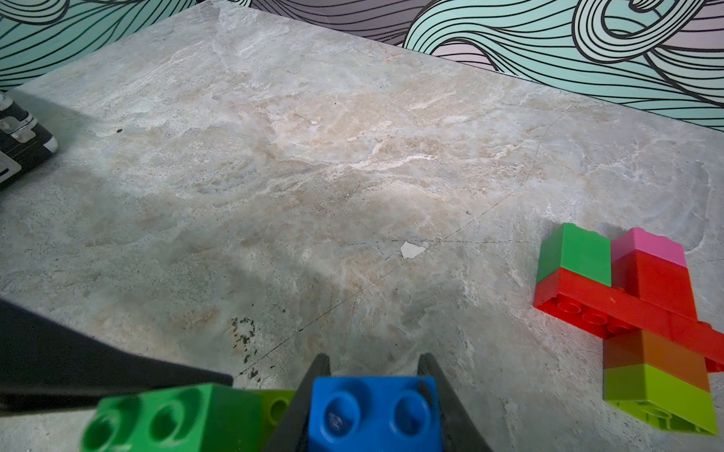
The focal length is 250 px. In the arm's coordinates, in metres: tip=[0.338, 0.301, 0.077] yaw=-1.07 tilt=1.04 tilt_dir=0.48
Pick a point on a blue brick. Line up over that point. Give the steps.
Blue brick: at (375, 415)
Where the gripper would land: (366, 381)
Error right in the picture ≈ -0.001 m
Error up in the picture ≈ -0.012 m
Picture right, in the arm's axes = (cos(yaw), sin(yaw)) = (cos(-1.07), sin(-1.07)) = (0.480, -0.877)
Picture up, in the arm's axes = (-sin(yaw), cos(yaw)) = (0.877, 0.480)
Move = error right × picture right + error up × picture up = -0.001 × (0.480, -0.877) + (-0.012) × (0.877, 0.480) = (-0.011, -0.005) m
Goal = tip + move = (0.338, 0.301) + (-0.011, -0.005) = (0.327, 0.296) m
Length of the move = √((-0.011)² + (-0.005)²) = 0.012 m
Lined up to begin with (within 0.02 m)? 0.012 < 0.02, so yes
